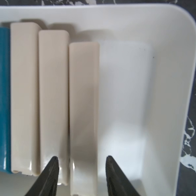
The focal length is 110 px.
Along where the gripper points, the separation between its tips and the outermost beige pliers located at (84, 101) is 2.2 centimetres.
